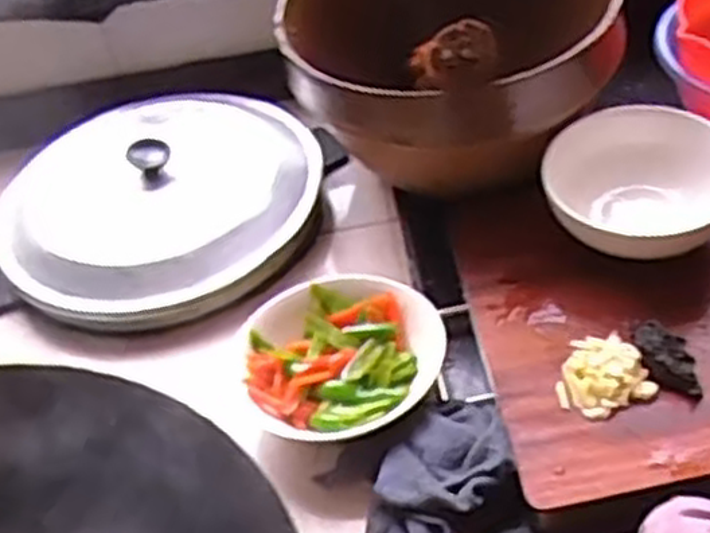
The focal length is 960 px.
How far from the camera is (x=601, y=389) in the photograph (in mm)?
627

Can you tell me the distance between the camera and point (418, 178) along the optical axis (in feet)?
2.552

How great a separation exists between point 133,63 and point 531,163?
40.8 cm

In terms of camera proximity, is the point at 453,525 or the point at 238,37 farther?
the point at 238,37

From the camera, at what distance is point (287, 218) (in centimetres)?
78.5

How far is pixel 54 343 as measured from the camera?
78.3cm

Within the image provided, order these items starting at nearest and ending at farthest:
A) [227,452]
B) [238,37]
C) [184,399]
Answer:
[227,452] < [184,399] < [238,37]

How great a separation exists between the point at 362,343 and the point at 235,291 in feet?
0.445

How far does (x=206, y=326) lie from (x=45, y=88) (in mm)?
347

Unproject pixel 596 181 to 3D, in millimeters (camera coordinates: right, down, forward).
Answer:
(192, -68, 751)

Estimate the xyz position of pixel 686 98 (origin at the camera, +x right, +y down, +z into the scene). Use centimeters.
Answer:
(28.9, -14.6, 81.9)

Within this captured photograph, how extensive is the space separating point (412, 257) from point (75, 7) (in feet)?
1.302

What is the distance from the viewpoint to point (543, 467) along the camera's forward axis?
0.601 m

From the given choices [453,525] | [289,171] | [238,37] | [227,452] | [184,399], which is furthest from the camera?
[238,37]

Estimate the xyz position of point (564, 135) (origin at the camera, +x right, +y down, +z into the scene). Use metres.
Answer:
(0.165, -0.104, 0.749)

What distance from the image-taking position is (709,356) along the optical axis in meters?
0.638

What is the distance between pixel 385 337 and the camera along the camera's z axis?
0.694 meters

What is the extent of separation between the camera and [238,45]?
3.115 feet

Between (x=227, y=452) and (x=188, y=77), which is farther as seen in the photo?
(x=188, y=77)

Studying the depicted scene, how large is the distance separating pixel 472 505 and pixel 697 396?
0.168m

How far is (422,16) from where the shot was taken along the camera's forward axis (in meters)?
0.882

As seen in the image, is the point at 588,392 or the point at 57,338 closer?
the point at 588,392

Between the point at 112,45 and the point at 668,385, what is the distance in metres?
0.607
